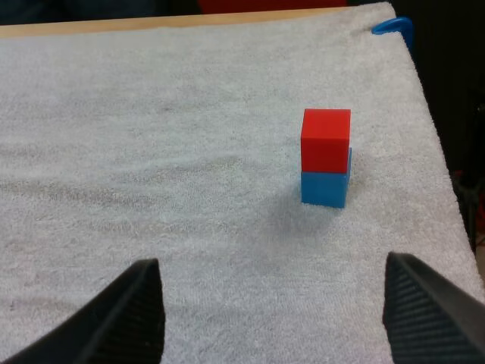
[INFO] breadth of the red cube at x=326, y=129: 0.038 meters
[INFO] lens-to-red cube at x=326, y=129 distance: 0.377 meters
[INFO] direct distance the red cube at x=326, y=129–the blue cube at x=322, y=189: 0.058 meters
